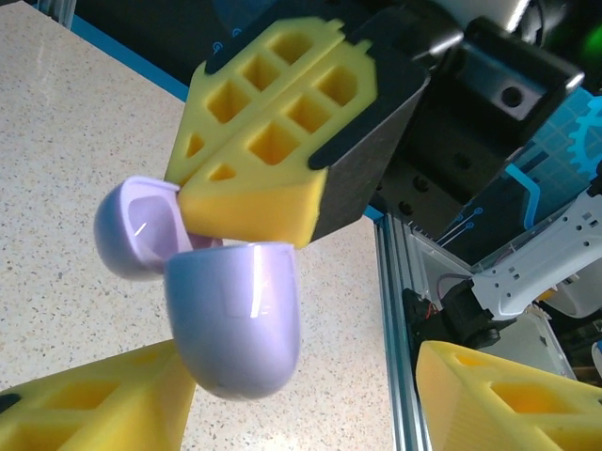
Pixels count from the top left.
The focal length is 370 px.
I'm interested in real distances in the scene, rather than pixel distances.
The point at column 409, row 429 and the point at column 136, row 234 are 51.4 cm apart.
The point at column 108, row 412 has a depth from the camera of 6.0 cm.
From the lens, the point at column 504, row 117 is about 10.8 cm away.
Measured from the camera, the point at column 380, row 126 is 8.7 cm away.
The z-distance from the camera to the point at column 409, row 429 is 47.6 cm.
